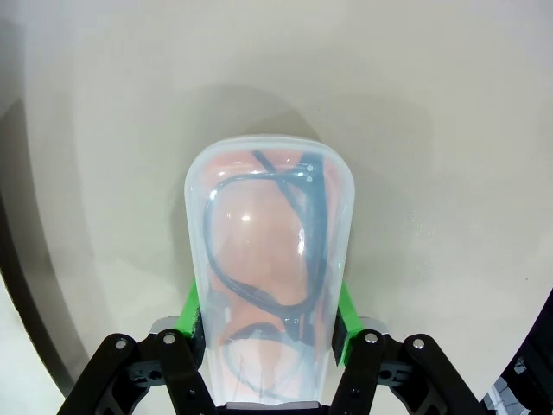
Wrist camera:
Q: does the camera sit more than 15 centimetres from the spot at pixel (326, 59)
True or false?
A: false
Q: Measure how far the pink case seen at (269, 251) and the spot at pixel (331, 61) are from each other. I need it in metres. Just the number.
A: 0.076
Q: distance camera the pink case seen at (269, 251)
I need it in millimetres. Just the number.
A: 112
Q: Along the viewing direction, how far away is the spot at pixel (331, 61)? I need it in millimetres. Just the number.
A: 111
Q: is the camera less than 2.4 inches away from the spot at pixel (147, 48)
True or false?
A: false
